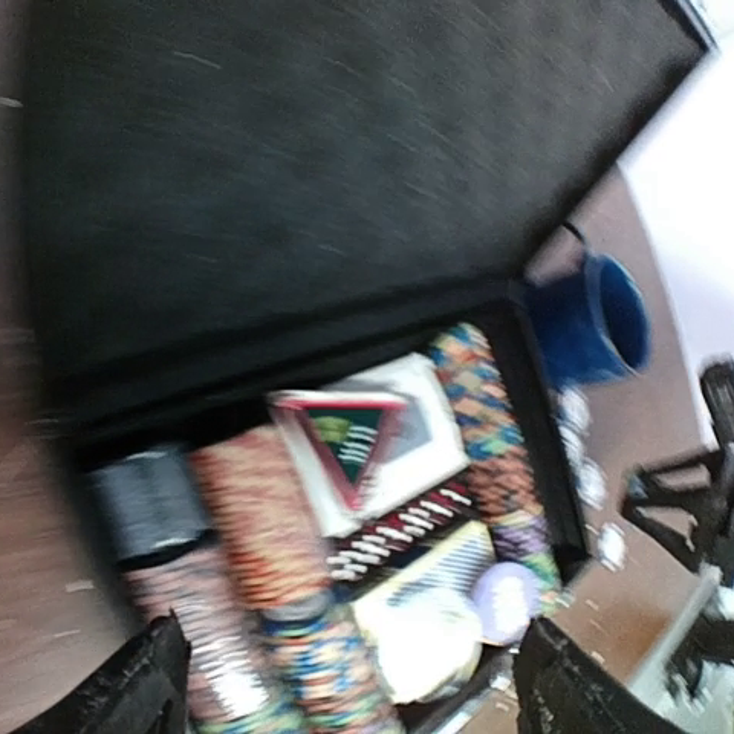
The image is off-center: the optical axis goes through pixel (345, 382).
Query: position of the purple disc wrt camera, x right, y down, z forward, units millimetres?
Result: (87, 116, 260)
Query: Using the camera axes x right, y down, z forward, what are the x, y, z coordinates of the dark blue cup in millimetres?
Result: (152, -40, 297)
